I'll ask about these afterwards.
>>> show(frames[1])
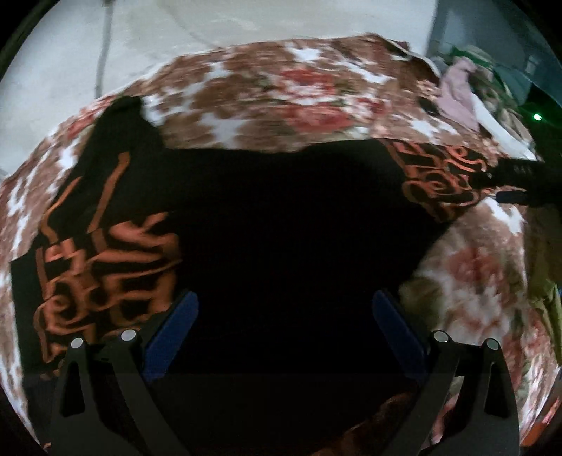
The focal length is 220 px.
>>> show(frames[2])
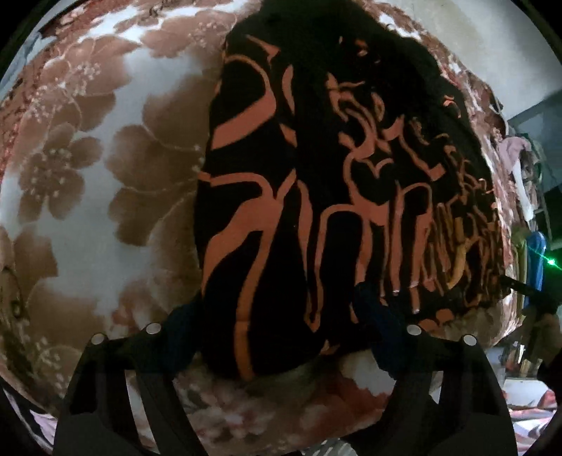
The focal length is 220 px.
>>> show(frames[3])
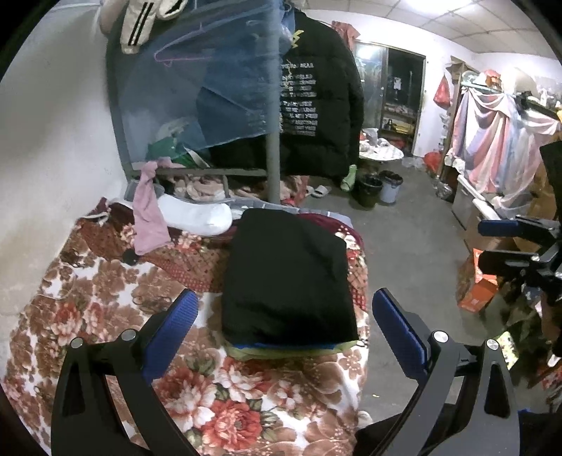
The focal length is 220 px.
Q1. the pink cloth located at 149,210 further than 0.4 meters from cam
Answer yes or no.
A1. yes

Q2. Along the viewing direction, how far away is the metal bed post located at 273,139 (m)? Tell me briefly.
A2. Looks like 0.730 meters.

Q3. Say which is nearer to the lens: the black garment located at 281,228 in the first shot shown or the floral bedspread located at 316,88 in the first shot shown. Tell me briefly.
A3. The black garment, it seems.

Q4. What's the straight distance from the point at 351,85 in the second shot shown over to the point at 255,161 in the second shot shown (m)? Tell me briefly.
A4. Roughly 0.188 meters.

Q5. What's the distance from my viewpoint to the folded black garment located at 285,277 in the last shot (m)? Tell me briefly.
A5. 0.437 meters or so.

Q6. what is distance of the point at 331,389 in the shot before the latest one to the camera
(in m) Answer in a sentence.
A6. I'd say 0.121 meters.

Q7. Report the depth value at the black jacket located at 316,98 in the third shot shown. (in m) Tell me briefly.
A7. Looks like 0.665 meters.

